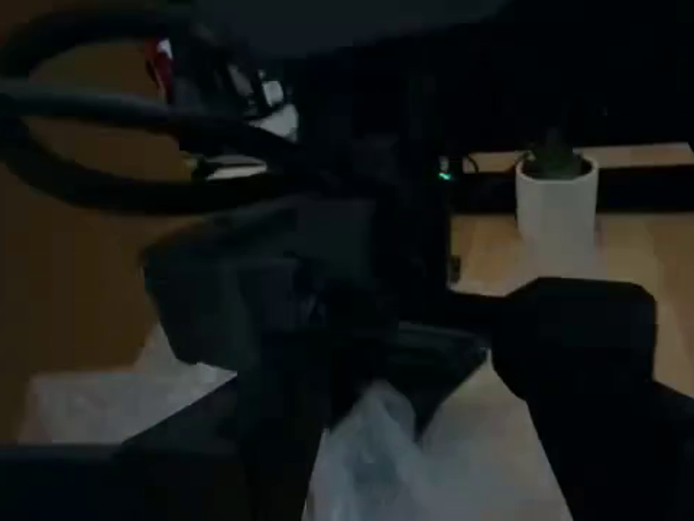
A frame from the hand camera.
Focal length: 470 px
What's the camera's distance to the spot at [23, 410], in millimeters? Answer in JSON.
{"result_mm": 249}
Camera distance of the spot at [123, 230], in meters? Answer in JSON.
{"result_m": 0.283}
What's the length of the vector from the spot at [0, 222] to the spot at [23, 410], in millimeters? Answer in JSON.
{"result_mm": 97}
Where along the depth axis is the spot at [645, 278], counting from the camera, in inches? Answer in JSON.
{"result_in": 15.7}
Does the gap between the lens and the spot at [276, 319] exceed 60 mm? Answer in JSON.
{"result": true}
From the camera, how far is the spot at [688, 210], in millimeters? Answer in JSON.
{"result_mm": 467}
